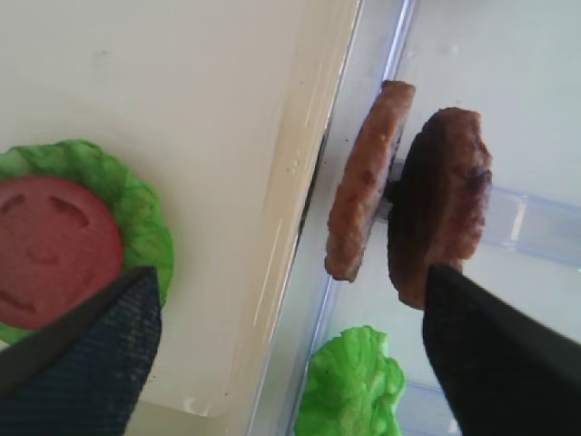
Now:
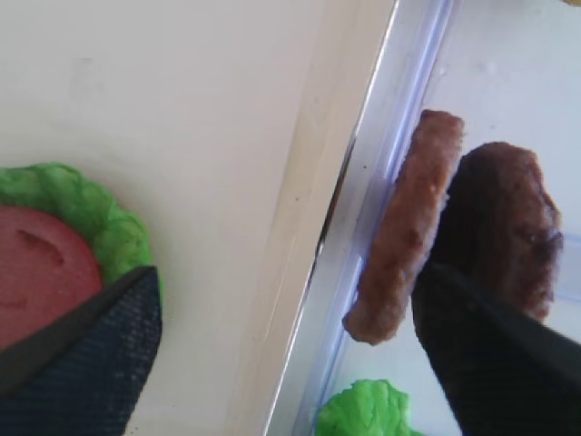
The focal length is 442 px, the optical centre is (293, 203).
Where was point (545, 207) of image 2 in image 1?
[478, 151]
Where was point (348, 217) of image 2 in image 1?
[333, 185]
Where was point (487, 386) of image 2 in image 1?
on the gripper
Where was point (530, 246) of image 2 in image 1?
[464, 181]
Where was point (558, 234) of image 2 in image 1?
[487, 171]
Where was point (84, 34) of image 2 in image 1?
[102, 31]
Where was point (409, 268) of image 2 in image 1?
[366, 201]
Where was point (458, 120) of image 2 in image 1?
[411, 87]
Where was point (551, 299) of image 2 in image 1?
[482, 223]
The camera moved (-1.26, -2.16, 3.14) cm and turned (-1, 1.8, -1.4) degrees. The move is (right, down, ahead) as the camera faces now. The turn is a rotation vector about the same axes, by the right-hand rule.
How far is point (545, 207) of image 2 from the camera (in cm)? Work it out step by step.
Match in image 1: (478, 151)
Lens distortion: small
With the camera's turn undone = (478, 151) rotated by (1, -1.8, 1.4) degrees = (464, 148)
Shift in x = 464 - 545 = -81 px
Pixels from centre = 464 - 293 = 171 px
Depth = (focal length * move right - pixels from centre * move ahead) / shift = (442 * (-1.26) - 171 * 3.14) / (-81) = (-556.92 - 536.94) / (-81) = -1093.86 / (-81) = 13.5 cm
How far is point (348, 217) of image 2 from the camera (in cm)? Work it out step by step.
Match in image 1: (333, 185)
Lens distortion: small
With the camera's turn undone = (333, 185) rotated by (1, -1.8, 1.4) degrees = (320, 178)
Shift in y = 178 - 217 = -39 px
Pixels from centre = 178 - 203 = -25 px
Depth = (focal length * move down - pixels from centre * move ahead) / shift = (442 * (-2.16) - (-25) * 3.14) / (-39) = (-954.72 - (-78.5)) / (-39) = -876.22 / (-39) = 22.5 cm
